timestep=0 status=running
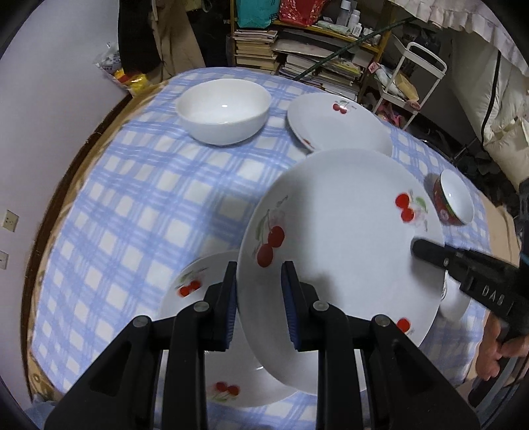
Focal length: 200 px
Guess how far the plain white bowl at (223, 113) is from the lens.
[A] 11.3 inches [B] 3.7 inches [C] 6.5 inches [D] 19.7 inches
[A] 11.3 inches
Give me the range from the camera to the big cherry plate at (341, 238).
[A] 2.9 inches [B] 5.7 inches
[B] 5.7 inches
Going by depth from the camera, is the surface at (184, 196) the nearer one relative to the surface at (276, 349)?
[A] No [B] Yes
[A] No
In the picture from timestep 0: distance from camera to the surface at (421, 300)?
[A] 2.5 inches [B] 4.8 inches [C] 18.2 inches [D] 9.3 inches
[B] 4.8 inches
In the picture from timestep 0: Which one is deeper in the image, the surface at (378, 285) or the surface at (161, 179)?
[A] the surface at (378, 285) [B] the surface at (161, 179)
[B] the surface at (161, 179)
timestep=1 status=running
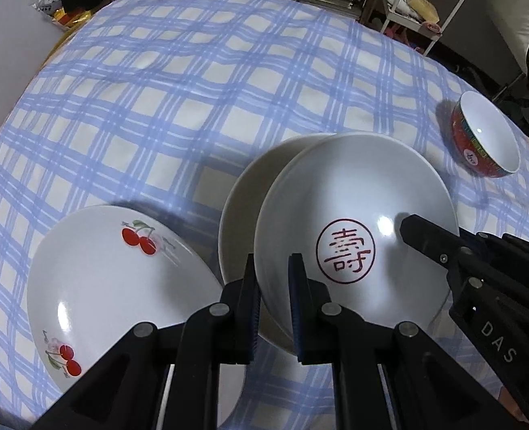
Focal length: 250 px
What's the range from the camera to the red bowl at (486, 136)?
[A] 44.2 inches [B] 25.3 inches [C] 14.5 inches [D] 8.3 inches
[D] 8.3 inches
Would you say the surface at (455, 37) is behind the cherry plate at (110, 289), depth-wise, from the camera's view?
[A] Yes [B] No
[A] Yes
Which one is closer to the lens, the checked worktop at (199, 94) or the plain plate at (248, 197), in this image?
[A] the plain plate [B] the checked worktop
[A] the plain plate
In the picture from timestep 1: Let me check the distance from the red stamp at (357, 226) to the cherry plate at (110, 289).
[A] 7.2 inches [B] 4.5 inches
[A] 7.2 inches
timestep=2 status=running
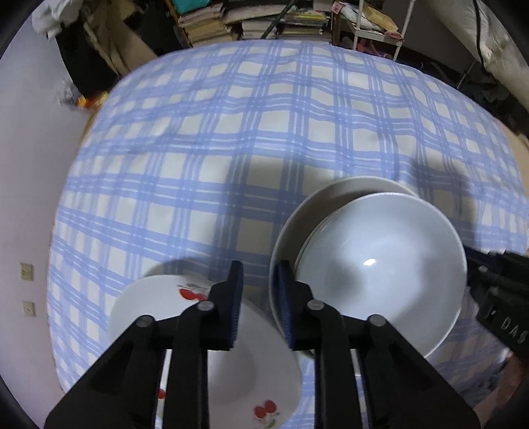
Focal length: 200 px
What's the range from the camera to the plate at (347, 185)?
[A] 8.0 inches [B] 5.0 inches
[B] 5.0 inches
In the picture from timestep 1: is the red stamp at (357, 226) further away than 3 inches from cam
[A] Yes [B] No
[A] Yes
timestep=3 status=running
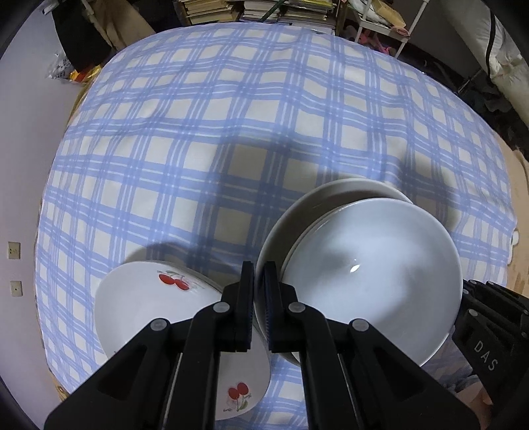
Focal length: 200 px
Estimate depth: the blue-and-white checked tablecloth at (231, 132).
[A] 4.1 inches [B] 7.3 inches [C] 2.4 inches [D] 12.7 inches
[B] 7.3 inches
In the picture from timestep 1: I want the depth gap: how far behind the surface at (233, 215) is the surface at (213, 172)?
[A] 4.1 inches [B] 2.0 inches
[B] 2.0 inches
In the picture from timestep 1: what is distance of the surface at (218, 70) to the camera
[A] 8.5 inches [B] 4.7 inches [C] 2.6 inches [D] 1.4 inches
[A] 8.5 inches
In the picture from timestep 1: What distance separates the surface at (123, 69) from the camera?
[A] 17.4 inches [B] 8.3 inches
[B] 8.3 inches
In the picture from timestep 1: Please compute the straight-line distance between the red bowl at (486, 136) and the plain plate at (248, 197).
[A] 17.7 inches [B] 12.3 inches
[B] 12.3 inches
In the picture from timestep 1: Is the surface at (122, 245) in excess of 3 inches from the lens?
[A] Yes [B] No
[A] Yes
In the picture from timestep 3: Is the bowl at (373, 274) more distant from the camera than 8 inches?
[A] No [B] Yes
[A] No
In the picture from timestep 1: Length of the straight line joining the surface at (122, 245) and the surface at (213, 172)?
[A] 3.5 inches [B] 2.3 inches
[A] 3.5 inches
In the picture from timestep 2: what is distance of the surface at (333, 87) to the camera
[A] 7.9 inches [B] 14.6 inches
[A] 7.9 inches
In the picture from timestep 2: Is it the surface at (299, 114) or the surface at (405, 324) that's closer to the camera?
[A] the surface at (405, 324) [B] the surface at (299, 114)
[A] the surface at (405, 324)
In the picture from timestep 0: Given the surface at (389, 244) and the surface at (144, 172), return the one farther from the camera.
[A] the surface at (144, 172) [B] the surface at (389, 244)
[A] the surface at (144, 172)
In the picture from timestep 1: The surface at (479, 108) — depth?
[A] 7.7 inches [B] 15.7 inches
[A] 7.7 inches
